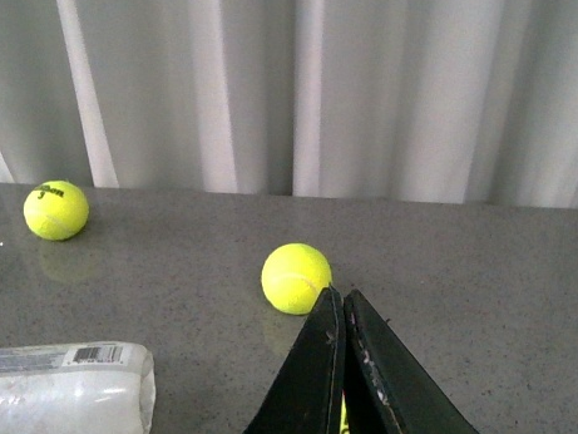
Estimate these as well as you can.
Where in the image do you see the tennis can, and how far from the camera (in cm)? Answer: [14, 398], 33.2 cm
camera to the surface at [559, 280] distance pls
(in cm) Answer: Approx. 54.9 cm.
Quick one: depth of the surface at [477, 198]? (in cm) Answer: Approx. 71.5 cm.
